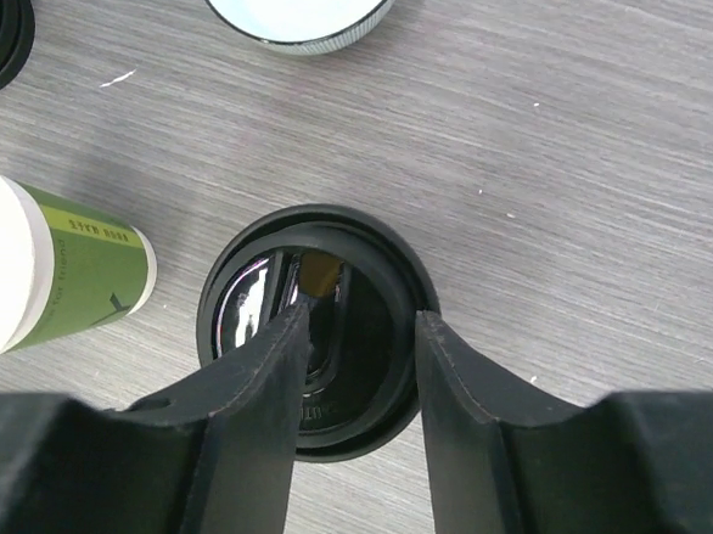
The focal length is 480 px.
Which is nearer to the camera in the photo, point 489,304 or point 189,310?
point 489,304

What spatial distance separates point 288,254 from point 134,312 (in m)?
0.18

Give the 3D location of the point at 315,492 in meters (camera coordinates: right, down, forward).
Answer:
(-0.023, 0.130, 0.274)

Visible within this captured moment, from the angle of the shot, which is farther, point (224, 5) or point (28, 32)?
point (28, 32)

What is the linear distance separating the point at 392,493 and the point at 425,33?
264mm

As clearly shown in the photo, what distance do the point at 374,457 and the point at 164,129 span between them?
0.765ft

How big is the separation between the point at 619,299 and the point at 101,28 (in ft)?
1.16

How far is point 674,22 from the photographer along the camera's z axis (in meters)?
0.25

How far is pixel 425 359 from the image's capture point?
117mm

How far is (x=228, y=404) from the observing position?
75mm

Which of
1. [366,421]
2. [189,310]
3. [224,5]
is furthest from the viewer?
[189,310]

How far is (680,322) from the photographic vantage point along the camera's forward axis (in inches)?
9.77

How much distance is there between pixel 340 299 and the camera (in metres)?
0.15

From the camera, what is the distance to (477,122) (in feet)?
0.88

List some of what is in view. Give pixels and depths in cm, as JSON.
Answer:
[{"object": "black lid", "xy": [371, 253], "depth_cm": 15.4}]

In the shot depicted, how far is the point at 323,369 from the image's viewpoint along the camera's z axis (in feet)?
0.50

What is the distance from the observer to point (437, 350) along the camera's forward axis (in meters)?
0.10

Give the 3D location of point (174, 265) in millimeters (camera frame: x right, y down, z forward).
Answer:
(-110, -1, 291)
